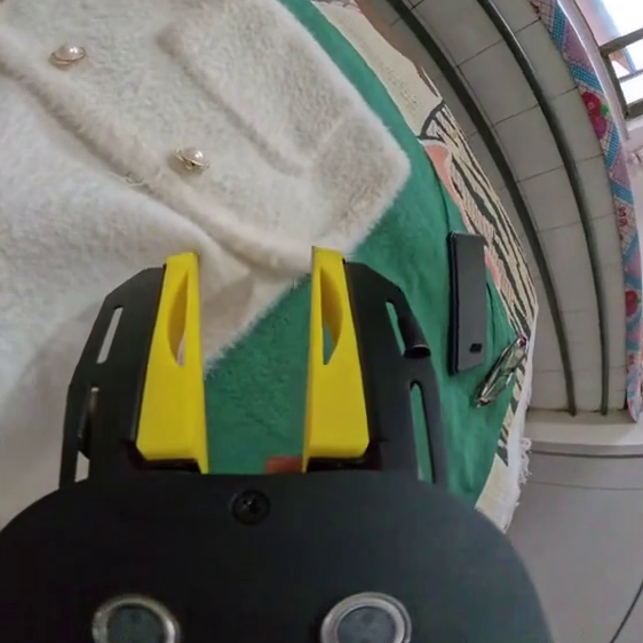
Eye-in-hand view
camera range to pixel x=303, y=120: 26.1 centimeters.
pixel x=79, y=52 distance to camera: 13.4 centimeters.
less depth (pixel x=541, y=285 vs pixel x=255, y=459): Pixel x=255, y=459.
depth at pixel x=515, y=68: 78.6 centimeters.
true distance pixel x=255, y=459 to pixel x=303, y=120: 30.6 centimeters.
